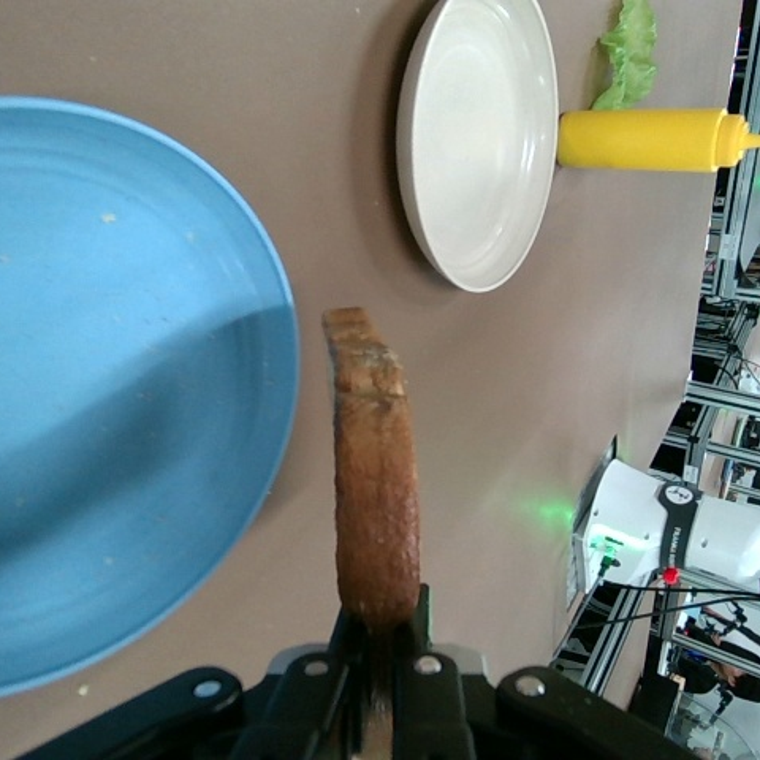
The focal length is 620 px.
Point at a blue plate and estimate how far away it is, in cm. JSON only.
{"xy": [108, 355], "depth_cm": 22.8}
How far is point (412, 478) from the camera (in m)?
0.135
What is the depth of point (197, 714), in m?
0.102
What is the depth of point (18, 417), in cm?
20.5
